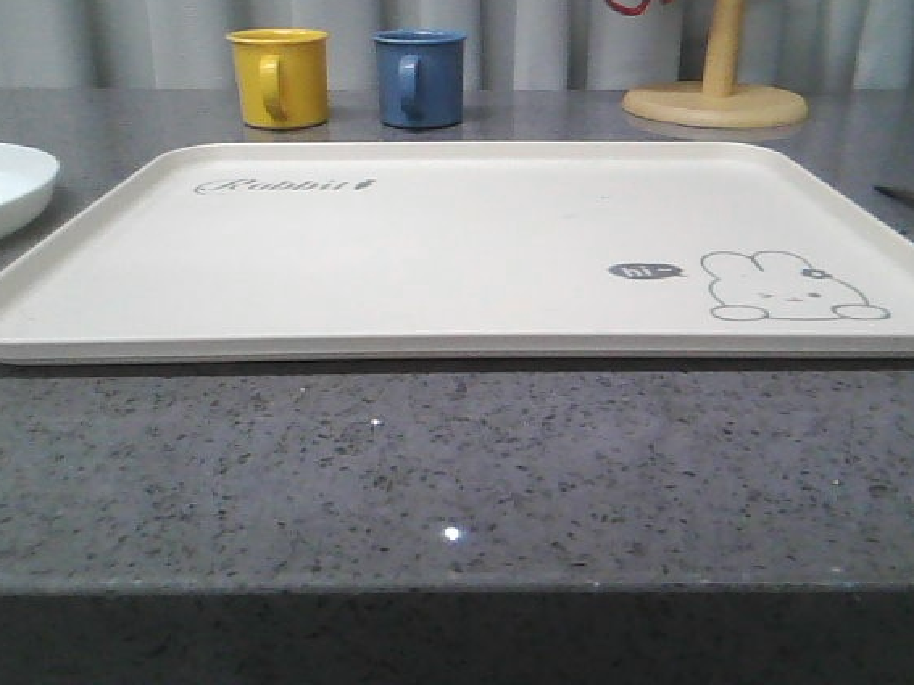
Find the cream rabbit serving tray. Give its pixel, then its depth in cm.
(840, 273), 34.6 cm
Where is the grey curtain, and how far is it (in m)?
(843, 0), 0.811 m
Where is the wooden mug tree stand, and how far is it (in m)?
(719, 100), 0.667 m
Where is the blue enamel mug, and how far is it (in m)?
(421, 71), 0.591 m
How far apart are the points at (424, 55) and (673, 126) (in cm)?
20.3
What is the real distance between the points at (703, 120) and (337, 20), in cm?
35.7
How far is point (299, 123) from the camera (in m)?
0.609
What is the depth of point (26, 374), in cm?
27.2
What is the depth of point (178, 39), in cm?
75.6
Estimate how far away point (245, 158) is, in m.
0.504
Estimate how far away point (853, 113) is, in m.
0.784
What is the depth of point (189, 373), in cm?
27.3
